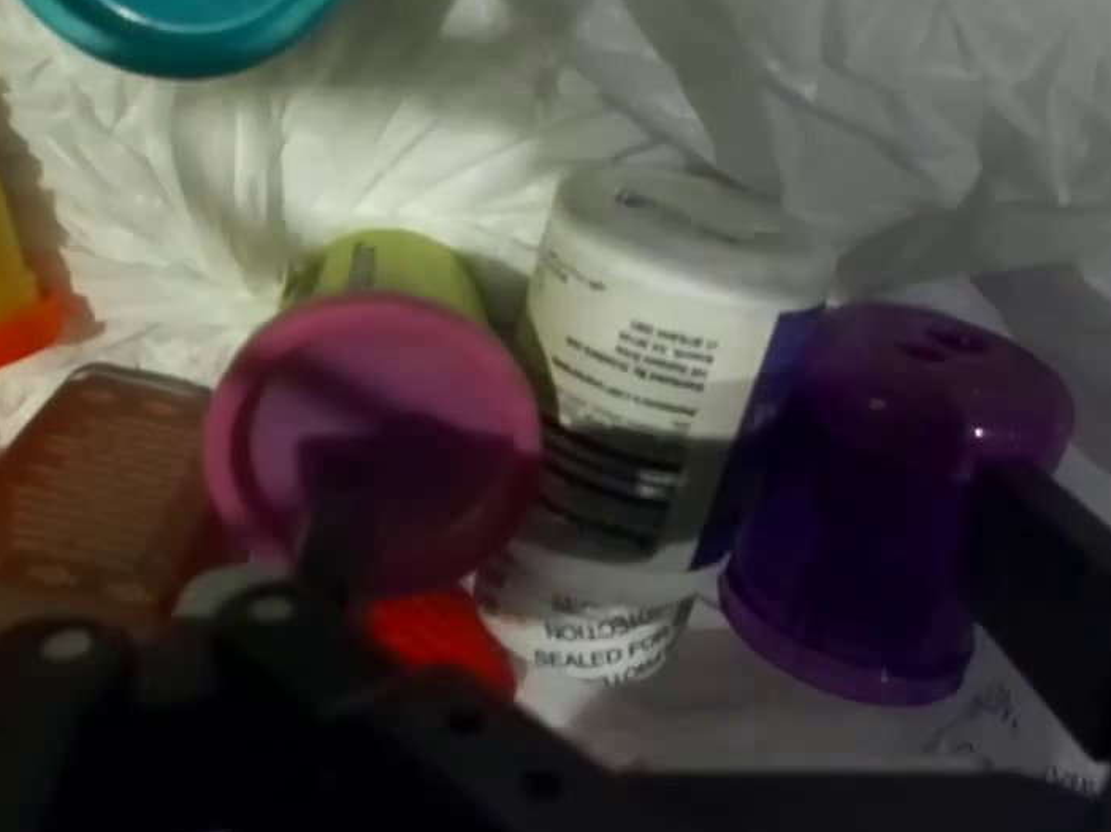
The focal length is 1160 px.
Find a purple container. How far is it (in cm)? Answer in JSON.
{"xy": [926, 400], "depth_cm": 18.4}
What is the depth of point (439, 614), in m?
0.223
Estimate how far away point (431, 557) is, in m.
0.178
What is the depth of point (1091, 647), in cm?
13.0
